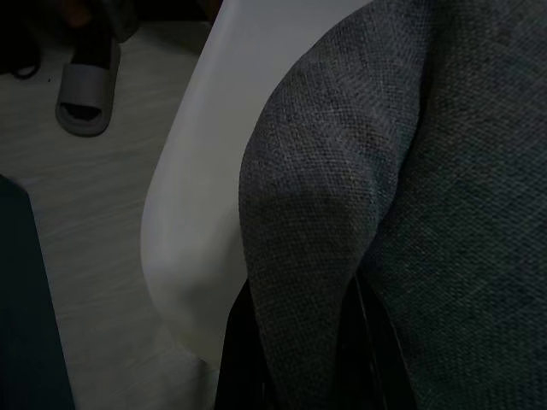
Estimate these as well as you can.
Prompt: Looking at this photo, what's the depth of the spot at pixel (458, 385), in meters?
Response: 0.084

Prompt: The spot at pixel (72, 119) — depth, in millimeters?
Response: 740

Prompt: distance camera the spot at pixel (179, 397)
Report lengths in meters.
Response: 0.594

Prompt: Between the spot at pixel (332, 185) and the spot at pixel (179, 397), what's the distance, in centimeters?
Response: 64.4

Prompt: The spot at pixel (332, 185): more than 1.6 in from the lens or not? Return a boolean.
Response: true

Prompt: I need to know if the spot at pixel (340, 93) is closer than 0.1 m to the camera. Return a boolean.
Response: true

